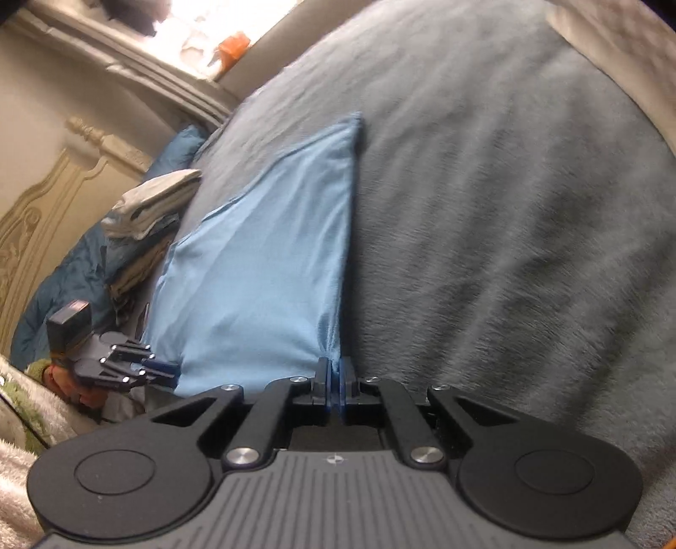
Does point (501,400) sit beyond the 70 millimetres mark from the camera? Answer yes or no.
yes
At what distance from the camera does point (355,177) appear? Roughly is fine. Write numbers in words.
two hundred sixty-two millimetres
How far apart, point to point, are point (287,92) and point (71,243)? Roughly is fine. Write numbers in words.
one thousand three hundred one millimetres
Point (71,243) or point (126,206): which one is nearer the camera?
point (126,206)
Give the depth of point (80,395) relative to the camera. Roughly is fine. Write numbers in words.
three hundred forty-six millimetres
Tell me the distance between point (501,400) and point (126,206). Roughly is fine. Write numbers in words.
nine hundred nine millimetres
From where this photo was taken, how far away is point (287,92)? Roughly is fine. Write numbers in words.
five hundred ninety-eight millimetres
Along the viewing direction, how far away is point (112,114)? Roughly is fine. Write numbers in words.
one thousand two hundred eighty-four millimetres
